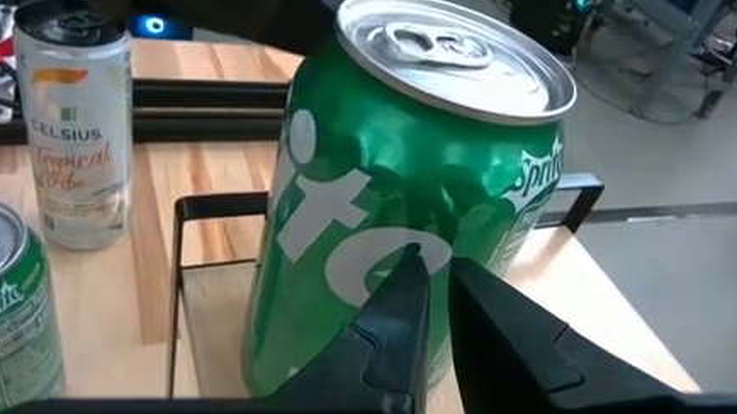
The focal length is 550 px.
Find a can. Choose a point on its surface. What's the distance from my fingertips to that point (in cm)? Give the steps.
Where the fingertips would meet: at (454, 289), depth ≈ 10.9 cm
Can: at (401, 197), depth ≈ 11.5 cm
Ahead = object depth - fingertip depth = 11.5 - 10.9 = 0.6 cm
Right of the fingertips ≈ -1.0 cm
Down from the fingertips ≈ -1.8 cm
Distance = √(ahead² + right² + down²) = √(0.6² + (-1.0)² + (-1.8)²) = 2.1 cm
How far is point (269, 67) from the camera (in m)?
0.63
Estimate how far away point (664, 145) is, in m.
2.82
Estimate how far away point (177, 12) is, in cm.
15.7
